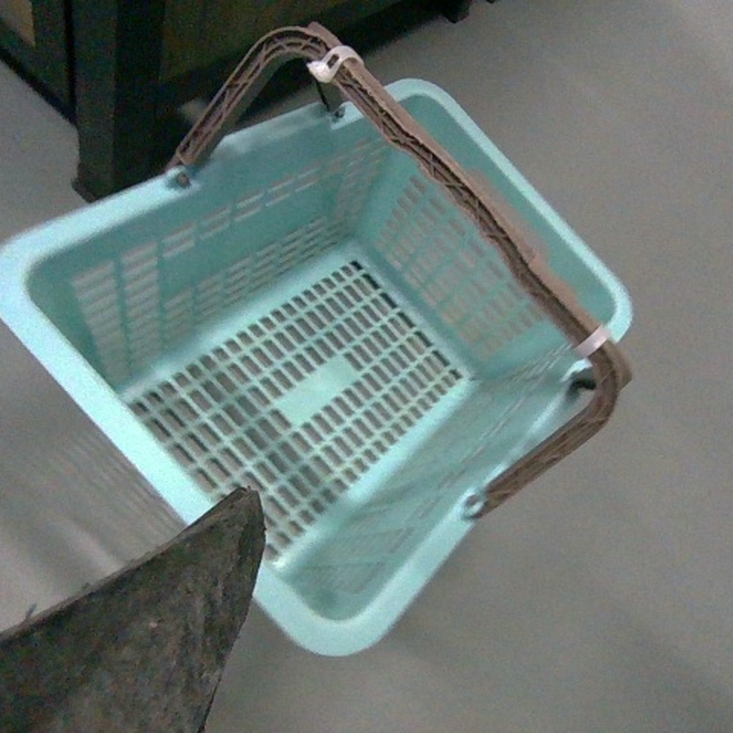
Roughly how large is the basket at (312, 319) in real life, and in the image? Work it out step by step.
Physical size ≈ 27.9 cm
Opposite edges: (176, 154), (495, 504)
Apparent size = √((495 − 176)² + (504 − 154)²) = 474 px
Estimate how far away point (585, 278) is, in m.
0.532
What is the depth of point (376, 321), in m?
0.630
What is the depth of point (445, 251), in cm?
58.3
